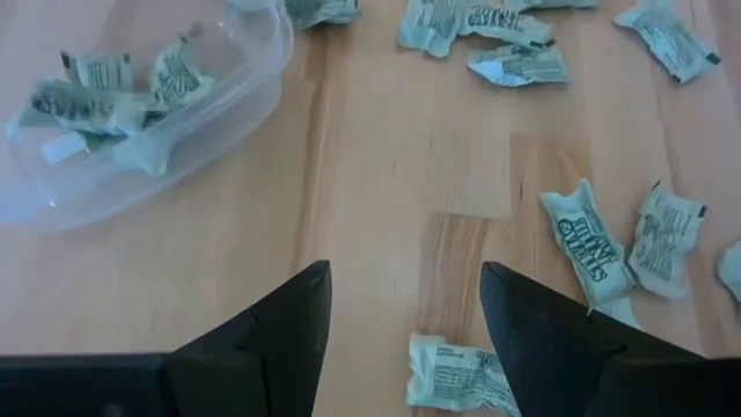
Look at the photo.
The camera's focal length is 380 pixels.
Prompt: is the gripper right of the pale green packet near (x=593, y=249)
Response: no

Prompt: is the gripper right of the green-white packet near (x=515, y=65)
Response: no

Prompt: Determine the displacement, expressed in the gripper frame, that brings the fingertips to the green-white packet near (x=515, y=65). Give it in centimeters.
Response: right: 6.5 centimeters, up: 6.1 centimeters, forward: 11.7 centimeters

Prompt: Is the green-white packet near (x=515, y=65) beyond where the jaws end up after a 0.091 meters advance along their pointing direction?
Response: yes

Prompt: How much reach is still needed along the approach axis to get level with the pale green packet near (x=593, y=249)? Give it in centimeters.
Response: about 5.7 centimeters

